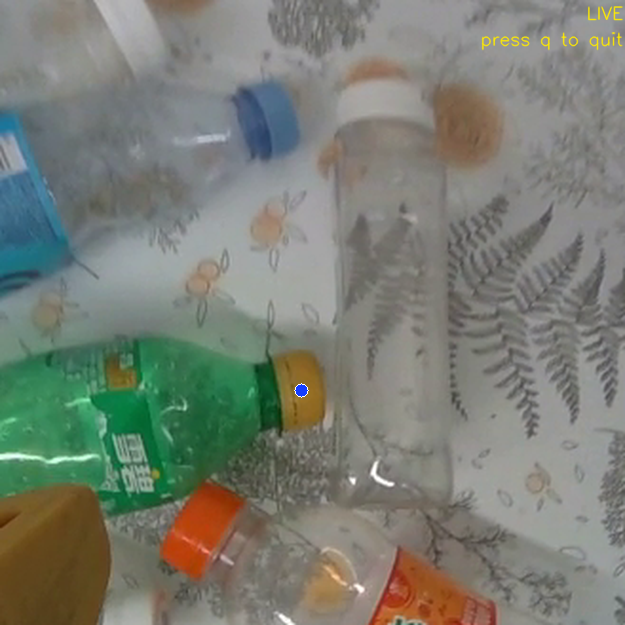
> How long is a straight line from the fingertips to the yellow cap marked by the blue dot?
Distance is 0.191 meters.
